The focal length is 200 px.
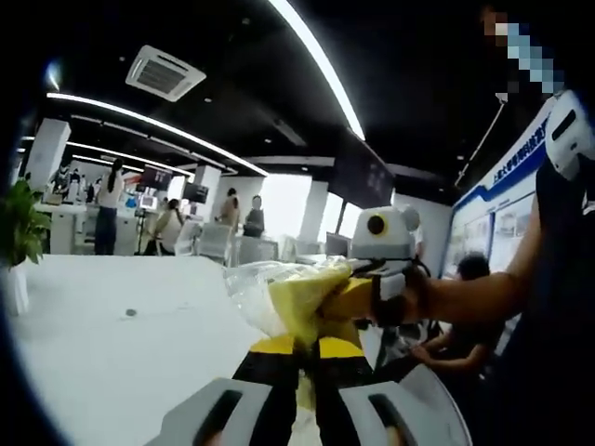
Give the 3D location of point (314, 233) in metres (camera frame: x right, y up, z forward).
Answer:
(0.168, 0.157, 4.508)

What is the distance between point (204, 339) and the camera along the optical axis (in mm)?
399

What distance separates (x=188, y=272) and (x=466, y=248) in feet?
9.909

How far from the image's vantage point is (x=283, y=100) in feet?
7.134

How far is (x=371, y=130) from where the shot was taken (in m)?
2.389

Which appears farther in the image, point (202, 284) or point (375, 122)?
point (375, 122)

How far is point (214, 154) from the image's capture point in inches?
173.79

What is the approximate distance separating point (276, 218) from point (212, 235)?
2437 mm

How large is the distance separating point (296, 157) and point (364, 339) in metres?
4.000

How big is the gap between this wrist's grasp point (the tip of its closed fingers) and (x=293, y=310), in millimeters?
19

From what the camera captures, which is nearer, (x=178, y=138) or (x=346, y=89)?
(x=346, y=89)

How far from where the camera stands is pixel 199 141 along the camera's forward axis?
315.6cm

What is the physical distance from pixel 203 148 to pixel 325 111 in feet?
11.115

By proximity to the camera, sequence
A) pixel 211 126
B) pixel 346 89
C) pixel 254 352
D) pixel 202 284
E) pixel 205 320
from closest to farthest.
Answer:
pixel 254 352 → pixel 205 320 → pixel 202 284 → pixel 346 89 → pixel 211 126

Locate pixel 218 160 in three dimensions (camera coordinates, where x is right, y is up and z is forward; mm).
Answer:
(-2437, 2193, 4662)

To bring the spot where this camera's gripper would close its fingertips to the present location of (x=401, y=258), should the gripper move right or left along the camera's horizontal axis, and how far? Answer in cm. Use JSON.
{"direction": "right", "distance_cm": 12.1}

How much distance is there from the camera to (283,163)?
14.689 ft

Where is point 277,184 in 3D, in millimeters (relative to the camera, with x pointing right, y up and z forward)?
(-774, 1457, 4936)

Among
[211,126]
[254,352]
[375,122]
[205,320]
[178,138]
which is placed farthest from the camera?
[178,138]

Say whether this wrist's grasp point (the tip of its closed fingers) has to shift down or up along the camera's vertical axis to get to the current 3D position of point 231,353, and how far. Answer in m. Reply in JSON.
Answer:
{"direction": "down", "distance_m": 0.217}

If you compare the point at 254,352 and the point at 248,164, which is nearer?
the point at 254,352

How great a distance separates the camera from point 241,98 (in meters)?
2.108

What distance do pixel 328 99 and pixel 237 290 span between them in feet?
8.769

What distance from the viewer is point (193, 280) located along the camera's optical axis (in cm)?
73.9

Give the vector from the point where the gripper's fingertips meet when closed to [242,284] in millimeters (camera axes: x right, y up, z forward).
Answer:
(-43, 20, 6)

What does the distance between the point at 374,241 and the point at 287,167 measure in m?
4.820

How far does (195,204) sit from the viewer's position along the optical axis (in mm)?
3116
